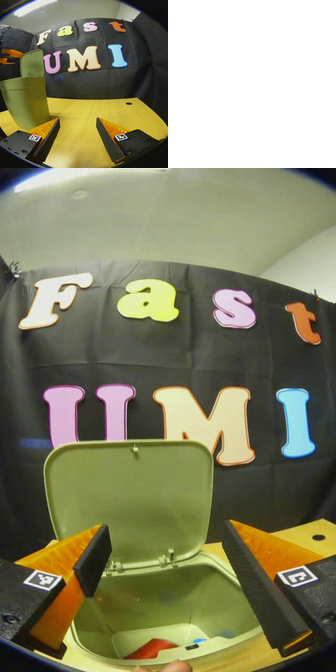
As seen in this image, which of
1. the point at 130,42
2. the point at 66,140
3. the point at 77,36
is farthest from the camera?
the point at 77,36

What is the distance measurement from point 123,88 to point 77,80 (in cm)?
53.4

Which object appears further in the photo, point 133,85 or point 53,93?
point 53,93

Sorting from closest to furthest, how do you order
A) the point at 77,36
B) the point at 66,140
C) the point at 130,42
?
the point at 66,140, the point at 130,42, the point at 77,36

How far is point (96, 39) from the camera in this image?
28.89 inches

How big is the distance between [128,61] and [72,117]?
796 mm

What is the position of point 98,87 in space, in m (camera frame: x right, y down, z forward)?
(0.161, 0.046, 0.792)

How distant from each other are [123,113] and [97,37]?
0.93 metres

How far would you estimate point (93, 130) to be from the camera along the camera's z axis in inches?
12.08

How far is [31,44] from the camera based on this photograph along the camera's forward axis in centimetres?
98.8

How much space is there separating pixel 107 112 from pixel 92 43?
2.723 feet

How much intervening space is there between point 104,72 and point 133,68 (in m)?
0.34

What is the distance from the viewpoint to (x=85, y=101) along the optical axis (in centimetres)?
77.7

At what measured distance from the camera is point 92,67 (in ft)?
2.56

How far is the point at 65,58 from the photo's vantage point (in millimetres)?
858

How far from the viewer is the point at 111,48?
0.69 meters

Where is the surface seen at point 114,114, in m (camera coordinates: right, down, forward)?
(0.220, 0.240, 0.454)

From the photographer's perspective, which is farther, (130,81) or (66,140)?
(130,81)

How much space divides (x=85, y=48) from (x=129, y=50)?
52.4cm

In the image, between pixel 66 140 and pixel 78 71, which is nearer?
pixel 66 140

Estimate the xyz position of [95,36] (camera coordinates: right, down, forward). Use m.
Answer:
(0.156, -0.682, 0.734)

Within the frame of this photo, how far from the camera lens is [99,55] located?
0.74m

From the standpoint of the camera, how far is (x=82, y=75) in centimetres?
82.2
